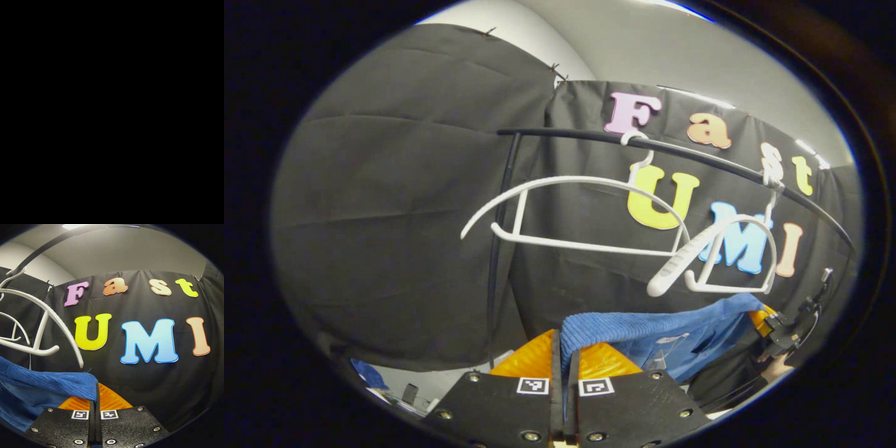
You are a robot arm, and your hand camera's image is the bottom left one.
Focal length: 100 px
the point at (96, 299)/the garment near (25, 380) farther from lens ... the point at (96, 299)
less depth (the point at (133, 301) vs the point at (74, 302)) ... the point at (133, 301)
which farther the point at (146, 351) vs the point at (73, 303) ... the point at (73, 303)
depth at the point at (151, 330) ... 60 cm
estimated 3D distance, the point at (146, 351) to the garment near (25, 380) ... 59 cm
